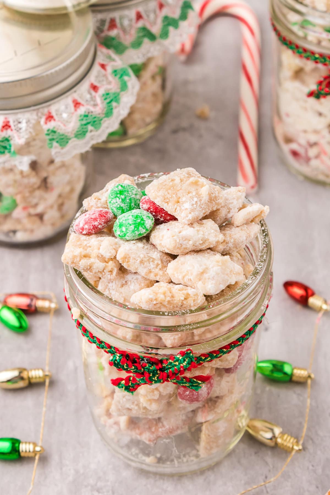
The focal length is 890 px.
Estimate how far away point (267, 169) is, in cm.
52.0
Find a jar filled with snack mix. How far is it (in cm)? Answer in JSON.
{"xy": [171, 324], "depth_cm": 30.9}
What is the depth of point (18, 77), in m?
0.410
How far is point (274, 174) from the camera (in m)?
0.517
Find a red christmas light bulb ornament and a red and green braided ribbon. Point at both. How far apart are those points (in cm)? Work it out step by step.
Red christmas light bulb ornament: at (29, 303), depth ≈ 43.6 cm
Red and green braided ribbon: at (163, 365), depth ≈ 32.1 cm
Gap in the image plane ≈ 6.8 cm
Depth gap = 43.6 − 32.1 = 11.5 cm
Total distance = √(gap in the image plane² + depth gap²) = √(6.8² + 11.5²) = 13.4 cm
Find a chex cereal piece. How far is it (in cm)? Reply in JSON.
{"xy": [185, 195], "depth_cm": 31.9}
